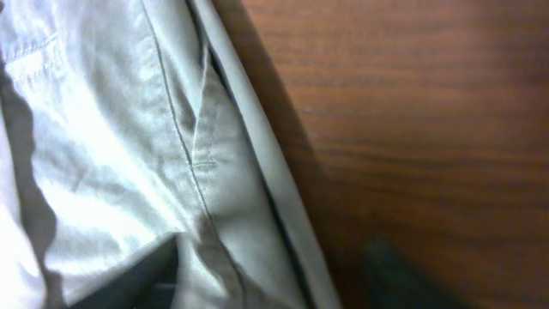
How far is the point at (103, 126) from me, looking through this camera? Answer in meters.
0.146 m.

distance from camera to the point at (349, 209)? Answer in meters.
0.101 m.

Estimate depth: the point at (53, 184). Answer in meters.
0.155 m.

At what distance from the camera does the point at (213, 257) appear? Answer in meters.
0.113 m.

